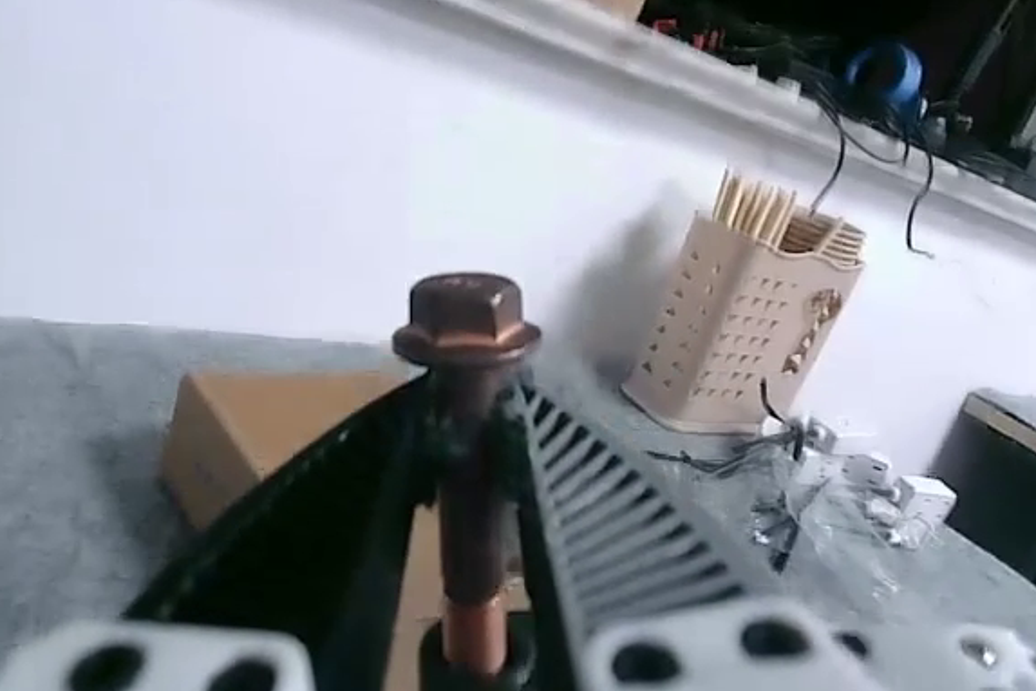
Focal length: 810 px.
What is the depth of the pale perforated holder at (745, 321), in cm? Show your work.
Physical size ≈ 14.7 cm
Edge pixels: (698, 431), (775, 250)
Size in pixels = √((775 − 698)² + (431 − 250)²) = 197 px
Depth = focal length × physical size / size in pixels = 810 × 14.7 / 197 = 60.4 cm
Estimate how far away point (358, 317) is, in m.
0.552
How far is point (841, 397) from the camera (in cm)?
88.3
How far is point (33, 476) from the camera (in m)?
0.327
